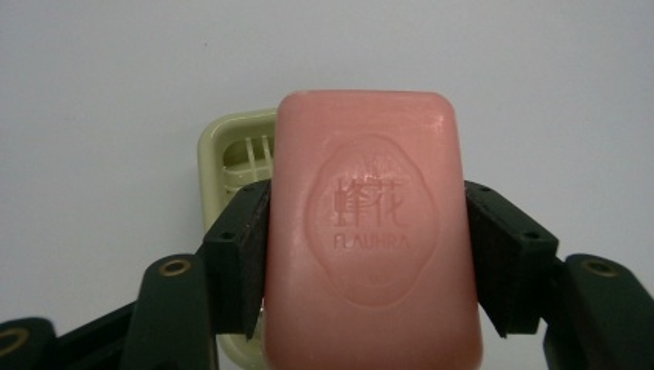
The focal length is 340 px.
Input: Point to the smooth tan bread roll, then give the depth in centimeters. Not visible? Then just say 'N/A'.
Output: N/A
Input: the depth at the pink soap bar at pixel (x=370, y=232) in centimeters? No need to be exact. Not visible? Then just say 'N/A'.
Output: 7 cm.
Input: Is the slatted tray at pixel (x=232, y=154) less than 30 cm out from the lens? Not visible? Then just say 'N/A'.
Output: Yep.
